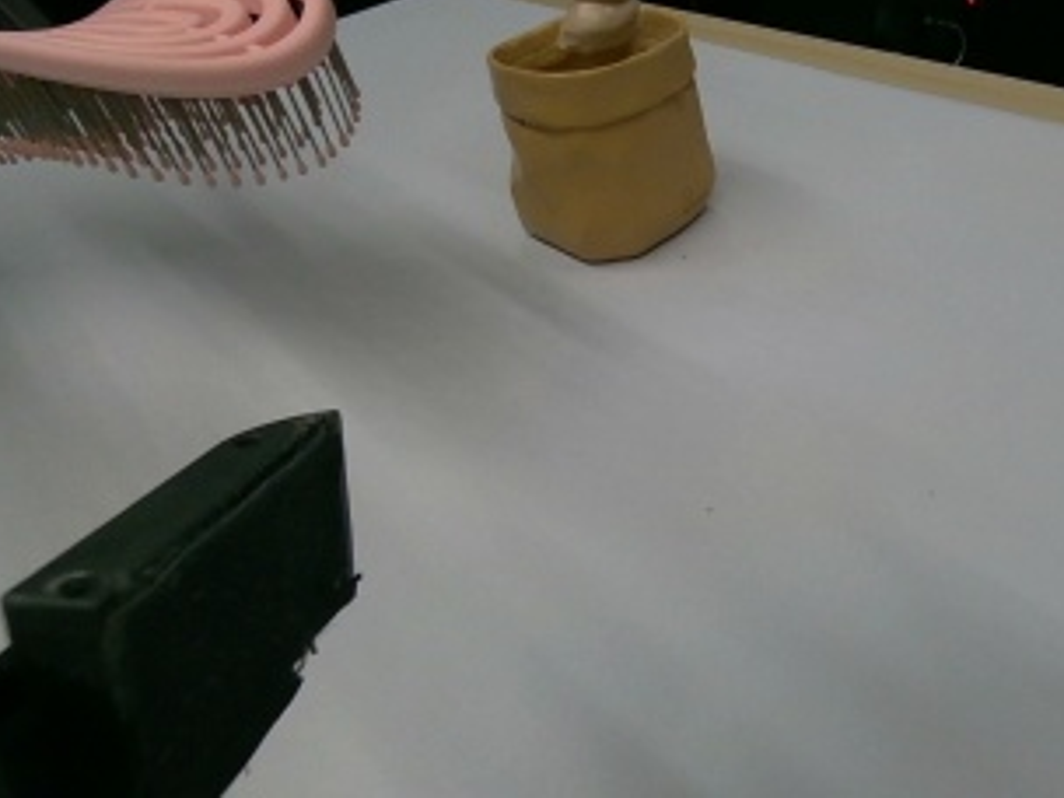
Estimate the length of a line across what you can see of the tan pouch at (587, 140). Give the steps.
Physical size ≈ 7.3 cm
Edges: (515, 154), (701, 120)
Size in the image = sqrt((701 - 515)^2 + (154 - 120)^2) = 189 px
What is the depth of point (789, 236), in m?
0.308
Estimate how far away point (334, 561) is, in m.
0.079
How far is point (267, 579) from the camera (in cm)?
6.9
